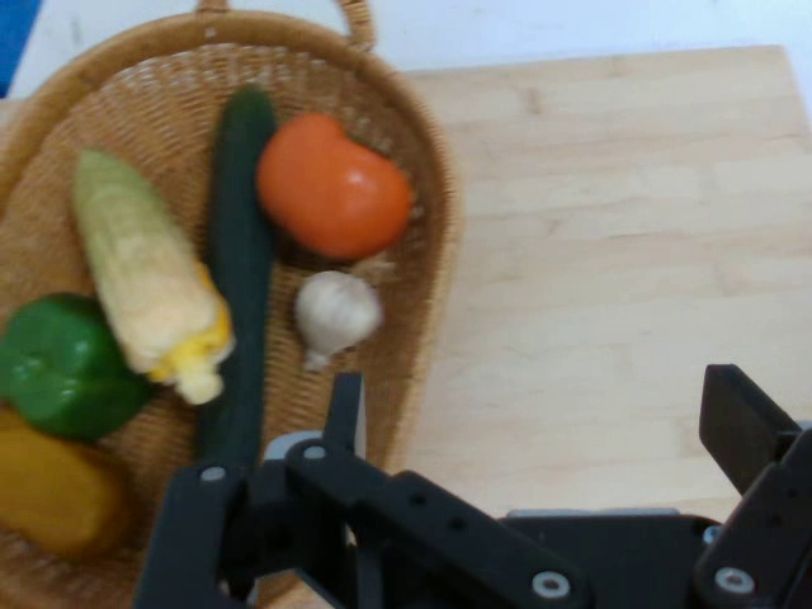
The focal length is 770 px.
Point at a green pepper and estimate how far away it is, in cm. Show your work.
Location: (69, 381)
Endpoints: (23, 307), (102, 434)
Size in pixels = √((102 − 23)² + (434 − 307)²) = 150 px
Real size ≈ 7.8 cm
Depth = focal length × real size / size in pixels = 770 × 7.8 / 150 = 40.0 cm
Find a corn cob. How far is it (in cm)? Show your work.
Location: (165, 307)
Endpoints: (99, 298), (194, 253)
Size in pixels = √((194 − 99)² + (298 − 253)²) = 105 px
Real size ≈ 5.2 cm
Depth = focal length × real size / size in pixels = 770 × 5.2 / 105 = 38.1 cm
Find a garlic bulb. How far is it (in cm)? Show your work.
Location: (339, 310)
Endpoints: (301, 332), (369, 286)
Size in pixels = √((369 − 301)² + (332 − 286)²) = 82 px
Real size ≈ 4.7 cm
Depth = focal length × real size / size in pixels = 770 × 4.7 / 82 = 44.1 cm
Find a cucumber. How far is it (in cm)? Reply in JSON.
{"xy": [241, 231], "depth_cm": 44.4}
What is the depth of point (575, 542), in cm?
11.2
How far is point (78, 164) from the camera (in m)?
0.465
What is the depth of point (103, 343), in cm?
38.7
